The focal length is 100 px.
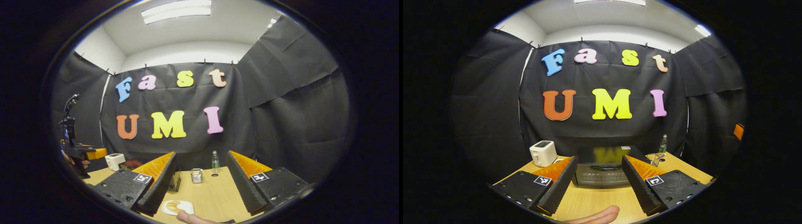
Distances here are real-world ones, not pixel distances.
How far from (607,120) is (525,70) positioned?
3.245ft

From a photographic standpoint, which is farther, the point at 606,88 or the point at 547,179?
the point at 606,88

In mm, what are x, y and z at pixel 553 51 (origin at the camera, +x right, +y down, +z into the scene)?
(-518, -778, 776)

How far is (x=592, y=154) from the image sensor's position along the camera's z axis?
41.8cm

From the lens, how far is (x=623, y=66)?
2.652 ft

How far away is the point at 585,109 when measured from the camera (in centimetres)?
77.0

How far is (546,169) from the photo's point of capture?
8.8 cm

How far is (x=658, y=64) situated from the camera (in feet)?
2.65

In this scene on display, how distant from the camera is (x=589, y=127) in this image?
0.76 metres

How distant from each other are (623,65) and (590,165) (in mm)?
920

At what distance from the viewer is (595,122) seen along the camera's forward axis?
0.77 metres

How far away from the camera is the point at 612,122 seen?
77.2 centimetres

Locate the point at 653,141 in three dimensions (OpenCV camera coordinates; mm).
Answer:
(470, 279, 775)

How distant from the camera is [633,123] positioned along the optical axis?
2.543 ft

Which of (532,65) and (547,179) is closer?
(547,179)

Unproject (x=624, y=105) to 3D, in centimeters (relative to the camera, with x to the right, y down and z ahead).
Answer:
(18.9, -8.6, 78.2)

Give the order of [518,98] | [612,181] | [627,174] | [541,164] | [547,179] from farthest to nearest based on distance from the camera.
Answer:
[518,98], [541,164], [612,181], [627,174], [547,179]

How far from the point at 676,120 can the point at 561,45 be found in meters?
1.52

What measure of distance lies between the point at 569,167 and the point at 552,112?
29.26 inches

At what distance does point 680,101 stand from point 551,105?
4.096ft

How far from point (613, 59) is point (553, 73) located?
0.58m

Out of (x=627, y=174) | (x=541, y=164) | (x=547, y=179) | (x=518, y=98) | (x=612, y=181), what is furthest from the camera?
(x=518, y=98)

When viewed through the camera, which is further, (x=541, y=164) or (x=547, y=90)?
(x=547, y=90)
